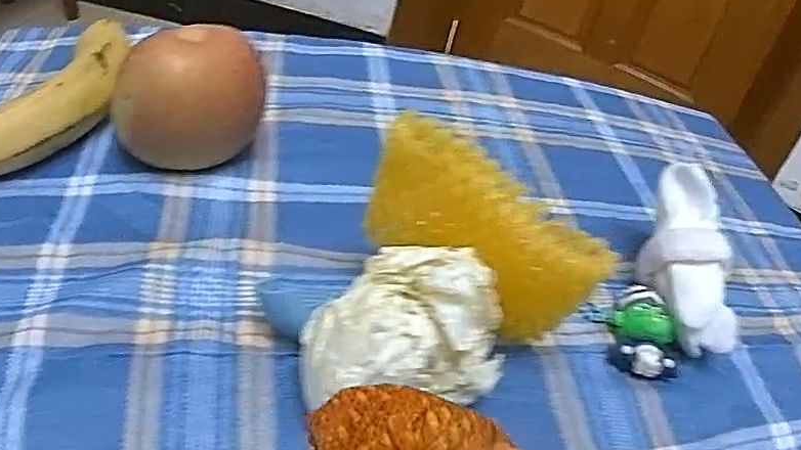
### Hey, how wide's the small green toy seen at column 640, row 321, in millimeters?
Width-wise, the small green toy seen at column 640, row 321 comes in at 28 millimeters.

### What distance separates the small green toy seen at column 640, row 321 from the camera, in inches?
The small green toy seen at column 640, row 321 lies at roughly 10.0 inches from the camera.

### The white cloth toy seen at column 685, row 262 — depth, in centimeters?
Looking through the camera, the white cloth toy seen at column 685, row 262 is about 26.6 centimeters away.

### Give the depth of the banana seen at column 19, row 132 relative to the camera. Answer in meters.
In this image, the depth of the banana seen at column 19, row 132 is roughly 0.223 meters.

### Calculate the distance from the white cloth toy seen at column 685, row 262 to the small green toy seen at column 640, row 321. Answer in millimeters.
The distance from the white cloth toy seen at column 685, row 262 to the small green toy seen at column 640, row 321 is 38 millimeters.

